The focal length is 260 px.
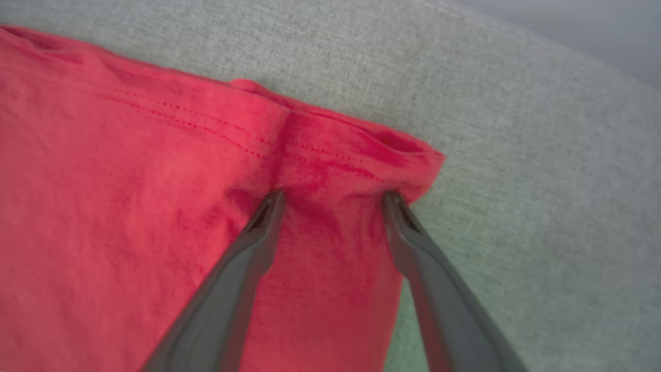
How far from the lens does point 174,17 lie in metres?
0.120

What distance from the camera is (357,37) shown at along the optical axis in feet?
0.376

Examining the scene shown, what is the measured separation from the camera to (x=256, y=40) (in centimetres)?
12.0

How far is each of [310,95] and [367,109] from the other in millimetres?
27

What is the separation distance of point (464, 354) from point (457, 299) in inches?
0.48

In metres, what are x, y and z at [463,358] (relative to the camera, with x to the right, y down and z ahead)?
(0.030, 0.038, 0.053)

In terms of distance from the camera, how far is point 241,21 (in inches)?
4.72

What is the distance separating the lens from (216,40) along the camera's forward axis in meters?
0.120

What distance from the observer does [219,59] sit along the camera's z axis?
0.393ft

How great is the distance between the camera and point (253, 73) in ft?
0.391

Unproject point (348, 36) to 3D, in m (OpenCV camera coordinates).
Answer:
(0.009, -0.068, 0.115)

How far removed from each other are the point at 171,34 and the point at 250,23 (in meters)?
0.040

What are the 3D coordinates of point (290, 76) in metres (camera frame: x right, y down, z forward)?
(-0.018, -0.051, 0.118)

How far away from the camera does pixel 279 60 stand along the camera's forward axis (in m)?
0.119

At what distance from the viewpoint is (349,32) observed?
0.115 meters
